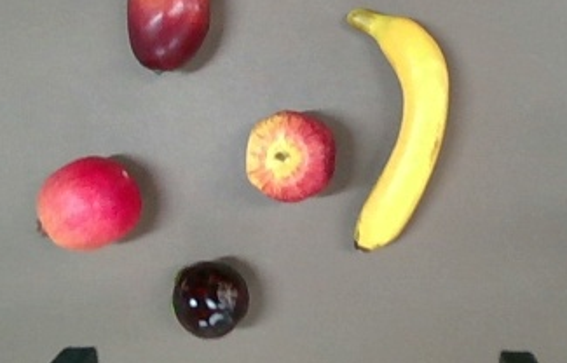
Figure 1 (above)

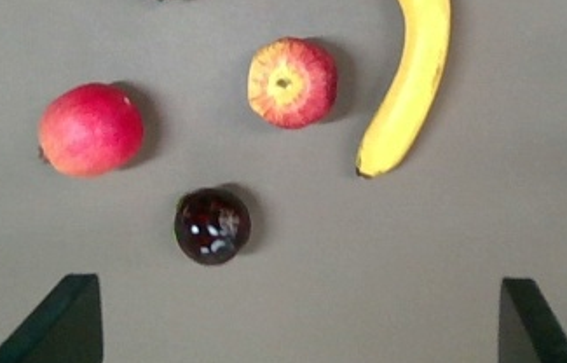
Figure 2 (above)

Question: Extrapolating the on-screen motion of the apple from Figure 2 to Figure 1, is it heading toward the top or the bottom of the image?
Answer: the bottom

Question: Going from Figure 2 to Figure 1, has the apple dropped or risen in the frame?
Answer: dropped

